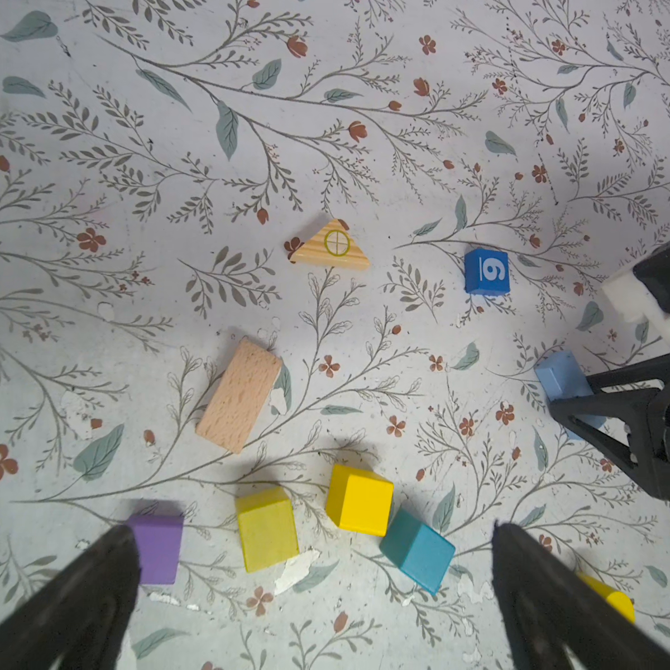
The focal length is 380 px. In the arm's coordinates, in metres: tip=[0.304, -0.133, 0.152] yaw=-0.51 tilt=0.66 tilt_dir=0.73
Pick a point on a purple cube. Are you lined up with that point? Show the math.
Purple cube: at (156, 548)
Where the gripper would land, going straight down: (257, 456)
Offset right in the picture ≈ -0.055 m
Offset up in the picture ≈ -0.040 m
Picture right, in the arm's axes = (cos(yaw), sin(yaw)) = (cos(-0.51), sin(-0.51)) = (0.873, -0.488)
Picture up, in the arm's axes = (-sin(yaw), cos(yaw)) = (0.488, 0.873)
Move = offset right · picture right + offset up · picture up = -0.055 · (0.873, -0.488) + (-0.040) · (0.488, 0.873) = (-0.068, -0.008) m
Target = tip + move = (0.304, -0.133) + (-0.068, -0.008) = (0.236, -0.141) m
Distance to move = √((-0.068)² + (-0.008)²) = 0.068 m
Lined up (within 0.02 m)? 0.068 ≥ 0.02, so no
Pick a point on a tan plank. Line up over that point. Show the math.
Tan plank: at (240, 395)
Where the gripper would land, going straight down: (257, 456)
Offset right in the picture ≈ -0.012 m
Offset up in the picture ≈ 0.037 m
Picture right, in the arm's axes = (cos(yaw), sin(yaw)) = (cos(-0.51), sin(-0.51)) = (0.873, -0.488)
Picture up, in the arm's axes = (-sin(yaw), cos(yaw)) = (0.488, 0.873)
Move = offset right · picture right + offset up · picture up = -0.012 · (0.873, -0.488) + 0.037 · (0.488, 0.873) = (0.008, 0.038) m
Target = tip + move = (0.304, -0.133) + (0.008, 0.038) = (0.312, -0.095) m
Distance to move = √(0.008² + 0.038²) = 0.039 m
Lined up to begin with (within 0.02 m)? 0.039 ≥ 0.02, so no
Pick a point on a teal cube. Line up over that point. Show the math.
Teal cube: at (419, 551)
Where the gripper would land, going straight down: (257, 456)
Offset right in the picture ≈ 0.096 m
Offset up in the picture ≈ -0.053 m
Picture right, in the arm's axes = (cos(yaw), sin(yaw)) = (cos(-0.51), sin(-0.51)) = (0.873, -0.488)
Picture up, in the arm's axes = (-sin(yaw), cos(yaw)) = (0.488, 0.873)
Move = offset right · picture right + offset up · picture up = 0.096 · (0.873, -0.488) + (-0.053) · (0.488, 0.873) = (0.058, -0.093) m
Target = tip + move = (0.304, -0.133) + (0.058, -0.093) = (0.362, -0.226) m
Distance to move = √(0.058² + (-0.093)²) = 0.110 m
Lined up to begin with (within 0.02 m)? 0.110 ≥ 0.02, so no
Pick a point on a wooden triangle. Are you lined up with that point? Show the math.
Wooden triangle: at (329, 249)
Where the gripper would land, going straight down: (257, 456)
Offset right in the picture ≈ 0.044 m
Offset up in the picture ≈ 0.128 m
Picture right, in the arm's axes = (cos(yaw), sin(yaw)) = (cos(-0.51), sin(-0.51)) = (0.873, -0.488)
Picture up, in the arm's axes = (-sin(yaw), cos(yaw)) = (0.488, 0.873)
Move = offset right · picture right + offset up · picture up = 0.044 · (0.873, -0.488) + 0.128 · (0.488, 0.873) = (0.101, 0.090) m
Target = tip + move = (0.304, -0.133) + (0.101, 0.090) = (0.405, -0.043) m
Distance to move = √(0.101² + 0.090²) = 0.135 m
Lined up (within 0.02 m)? 0.135 ≥ 0.02, so no
